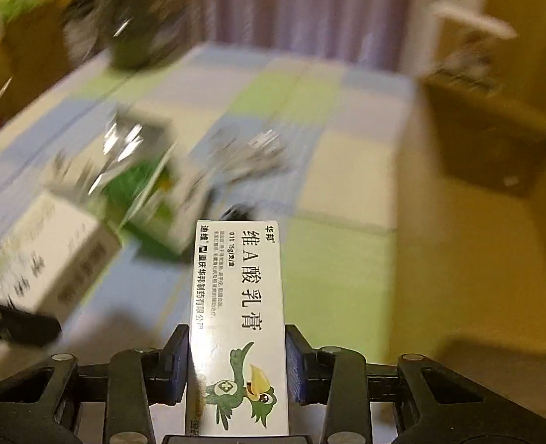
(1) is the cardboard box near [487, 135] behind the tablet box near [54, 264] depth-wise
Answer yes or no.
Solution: yes
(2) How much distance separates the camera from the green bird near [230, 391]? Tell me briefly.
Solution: About 11.6 cm from the camera.
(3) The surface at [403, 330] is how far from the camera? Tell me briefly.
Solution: Approximately 22.9 cm.
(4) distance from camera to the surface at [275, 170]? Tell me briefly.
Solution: Estimated at 44.0 cm.
